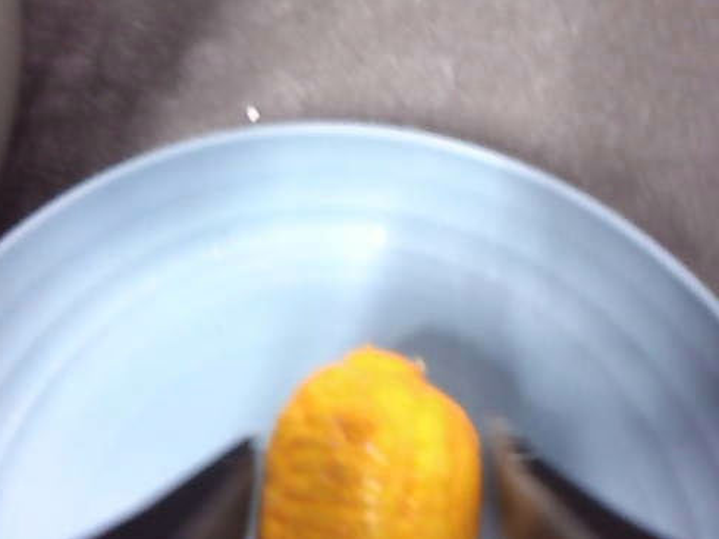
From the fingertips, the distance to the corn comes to 3.2 cm.
